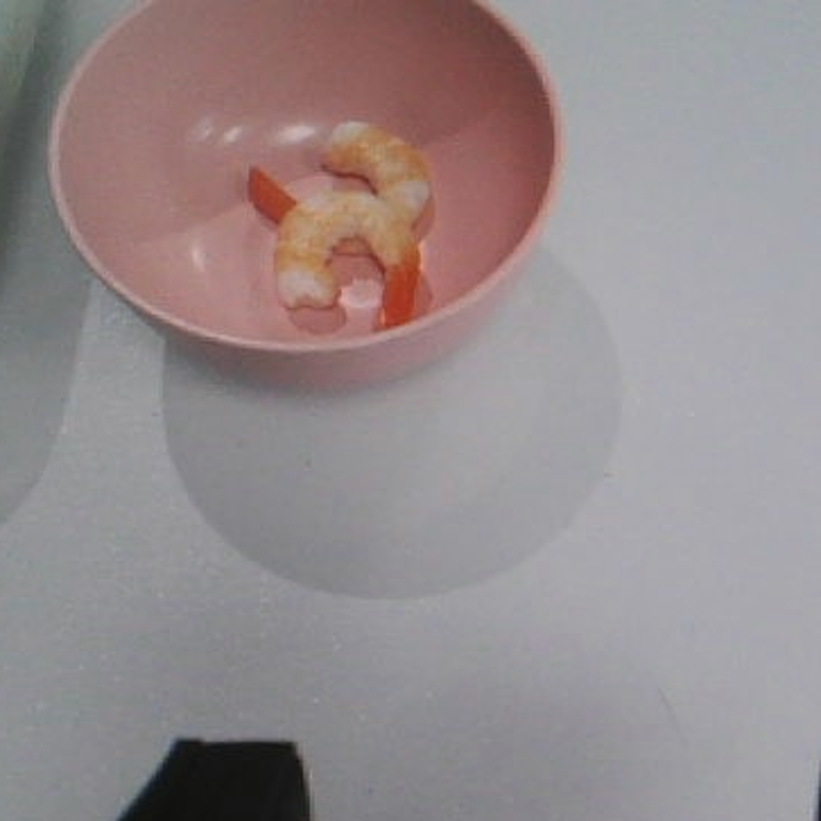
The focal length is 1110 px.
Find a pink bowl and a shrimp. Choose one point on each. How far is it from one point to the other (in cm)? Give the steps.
Pink bowl: pixel (195, 91), depth ≈ 32.9 cm
Shrimp: pixel (365, 152), depth ≈ 34.5 cm
Difference in the image plane ≈ 4.9 cm
Depth difference = 34.5 − 32.9 = 1.6 cm
Straight-line distance = √(difference in the image plane² + depth difference²) = √(4.9² + 1.6²) = 5.2 cm
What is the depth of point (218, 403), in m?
0.333
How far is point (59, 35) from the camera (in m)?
0.382
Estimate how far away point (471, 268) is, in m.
0.333
